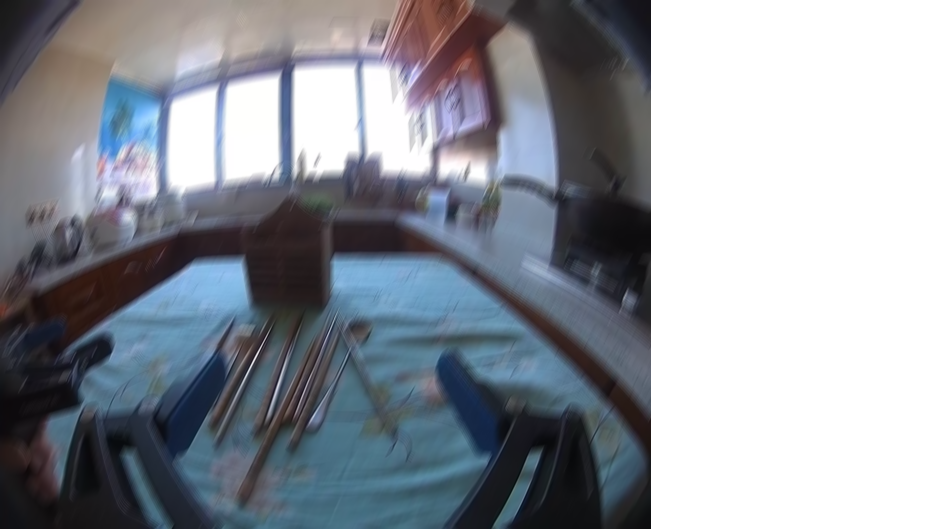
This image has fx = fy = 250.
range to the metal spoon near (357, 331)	33.8 centimeters
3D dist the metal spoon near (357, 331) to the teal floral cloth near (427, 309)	14.1 centimeters
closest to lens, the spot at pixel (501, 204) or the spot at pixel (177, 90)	The spot at pixel (501, 204)
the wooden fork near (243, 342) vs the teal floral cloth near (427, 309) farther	The teal floral cloth
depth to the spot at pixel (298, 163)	184.4 centimeters
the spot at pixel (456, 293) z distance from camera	45.7 centimeters
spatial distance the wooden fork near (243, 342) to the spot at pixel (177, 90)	287.1 centimeters
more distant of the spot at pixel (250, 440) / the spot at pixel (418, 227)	The spot at pixel (418, 227)
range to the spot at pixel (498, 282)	44.7 centimeters
